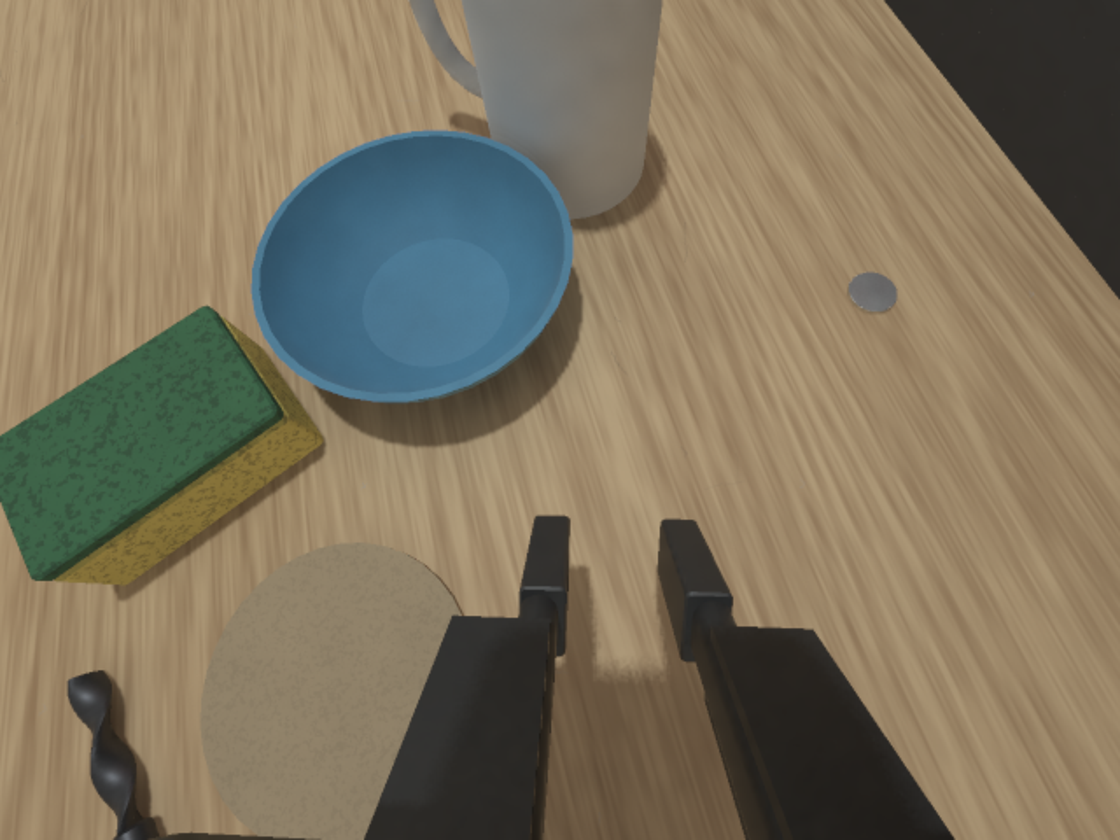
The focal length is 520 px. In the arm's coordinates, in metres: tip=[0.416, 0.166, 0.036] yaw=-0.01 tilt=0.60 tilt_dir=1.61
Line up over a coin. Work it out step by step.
Coin: pixel (872, 293)
Going straight down, the gripper lands at: (608, 561)
Gap right in the picture: about 0.105 m
Gap up in the picture: about 0.108 m
Picture right, in the arm's axes = (cos(yaw), sin(yaw)) = (cos(-0.01), sin(-0.01)) = (1.000, -0.010)
Picture up, in the arm's axes = (-sin(yaw), cos(yaw)) = (0.010, 1.000)
Move = gap right * picture right + gap up * picture up = 0.105 * (1.000, -0.010) + 0.108 * (0.010, 1.000) = (0.106, 0.107) m
Goal = tip + move = (0.416, 0.166) + (0.106, 0.107) = (0.522, 0.273) m
Distance to move = sqrt(0.106^2 + 0.107^2) = 0.151 m
Lined up to begin with (within 0.02 m)? 0.151 >= 0.02, so no
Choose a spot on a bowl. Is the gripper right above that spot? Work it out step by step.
Bowl: pixel (412, 266)
Going straight down, the gripper lands at: (608, 561)
Gap right in the picture: about -0.086 m
Gap up in the picture: about 0.121 m
Picture right, in the arm's axes = (cos(yaw), sin(yaw)) = (cos(-0.01), sin(-0.01)) = (1.000, -0.010)
Picture up, in the arm's axes = (-sin(yaw), cos(yaw)) = (0.010, 1.000)
Move = gap right * picture right + gap up * picture up = -0.086 * (1.000, -0.010) + 0.121 * (0.010, 1.000) = (-0.085, 0.122) m
Goal = tip + move = (0.416, 0.166) + (-0.085, 0.122) = (0.331, 0.288) m
Distance to move = sqrt((-0.085)^2 + 0.122^2) = 0.149 m
Lined up (within 0.02 m)? 0.149 >= 0.02, so no
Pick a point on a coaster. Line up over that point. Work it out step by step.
Coaster: pixel (321, 688)
Going straight down, the gripper lands at: (608, 561)
Gap right in the picture: about -0.094 m
Gap up in the picture: about -0.044 m
Picture right, in the arm's axes = (cos(yaw), sin(yaw)) = (cos(-0.01), sin(-0.01)) = (1.000, -0.010)
Picture up, in the arm's axes = (-sin(yaw), cos(yaw)) = (0.010, 1.000)
Move = gap right * picture right + gap up * picture up = -0.094 * (1.000, -0.010) + (-0.044) * (0.010, 1.000) = (-0.094, -0.043) m
Goal = tip + move = (0.416, 0.166) + (-0.094, -0.043) = (0.322, 0.123) m
Distance to move = sqrt((-0.094)^2 + (-0.043)^2) = 0.103 m
Lined up to begin with (within 0.02 m)? 0.103 >= 0.02, so no
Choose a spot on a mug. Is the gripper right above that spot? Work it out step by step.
Mug: pixel (560, 86)
Going straight down, the gripper lands at: (608, 561)
Gap right in the picture: about -0.018 m
Gap up in the picture: about 0.149 m
Picture right, in the arm's axes = (cos(yaw), sin(yaw)) = (cos(-0.01), sin(-0.01)) = (1.000, -0.010)
Picture up, in the arm's axes = (-sin(yaw), cos(yaw)) = (0.010, 1.000)
Move = gap right * picture right + gap up * picture up = -0.018 * (1.000, -0.010) + 0.149 * (0.010, 1.000) = (-0.017, 0.149) m
Goal = tip + move = (0.416, 0.166) + (-0.017, 0.149) = (0.399, 0.315) m
Distance to move = sqrt((-0.017)^2 + 0.149^2) = 0.150 m
Lined up (within 0.02 m)? 0.150 >= 0.02, so no
